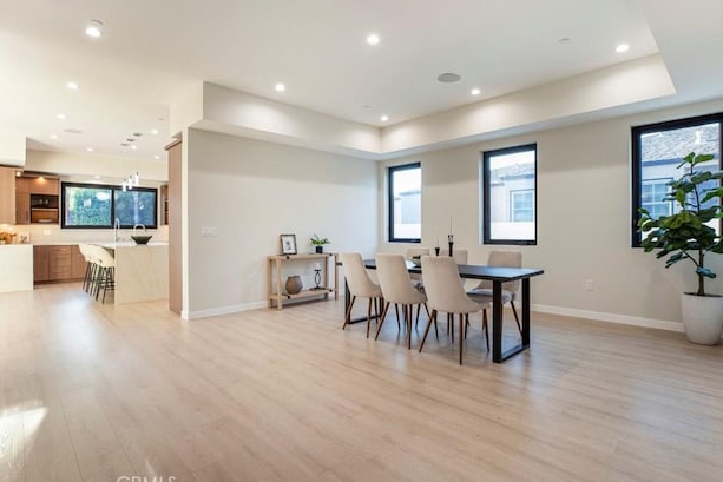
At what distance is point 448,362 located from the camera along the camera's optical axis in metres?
3.43

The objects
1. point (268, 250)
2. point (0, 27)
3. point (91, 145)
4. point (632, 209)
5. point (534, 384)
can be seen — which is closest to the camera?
point (534, 384)

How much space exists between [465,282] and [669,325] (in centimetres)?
247

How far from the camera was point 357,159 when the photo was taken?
7345 millimetres

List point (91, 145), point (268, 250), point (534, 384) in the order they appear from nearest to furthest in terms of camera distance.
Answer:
point (534, 384)
point (268, 250)
point (91, 145)

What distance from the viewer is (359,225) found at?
24.2ft

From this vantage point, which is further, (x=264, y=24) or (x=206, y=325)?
(x=206, y=325)

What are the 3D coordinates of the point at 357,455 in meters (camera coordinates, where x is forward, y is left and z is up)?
(2.01, 0.02, -1.11)

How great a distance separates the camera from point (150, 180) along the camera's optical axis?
9.70 metres

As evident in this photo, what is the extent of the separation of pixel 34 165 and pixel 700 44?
35.6ft

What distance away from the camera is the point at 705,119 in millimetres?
4291

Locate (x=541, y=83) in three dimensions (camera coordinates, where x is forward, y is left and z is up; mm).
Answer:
(4828, -2240, 1961)

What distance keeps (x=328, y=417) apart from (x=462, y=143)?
492 centimetres

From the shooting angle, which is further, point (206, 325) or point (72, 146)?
point (72, 146)

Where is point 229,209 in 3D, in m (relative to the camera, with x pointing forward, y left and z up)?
(5.53, 1.87, 0.45)

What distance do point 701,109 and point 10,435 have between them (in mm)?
6576

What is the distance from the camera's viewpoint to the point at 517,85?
4.91 metres

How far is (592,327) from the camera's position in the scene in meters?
4.61

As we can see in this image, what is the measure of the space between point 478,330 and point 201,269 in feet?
12.0

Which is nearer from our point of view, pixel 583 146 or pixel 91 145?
pixel 583 146

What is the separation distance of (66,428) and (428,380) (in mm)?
2372

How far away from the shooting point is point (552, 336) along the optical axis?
423 centimetres

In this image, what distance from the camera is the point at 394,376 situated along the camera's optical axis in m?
3.11
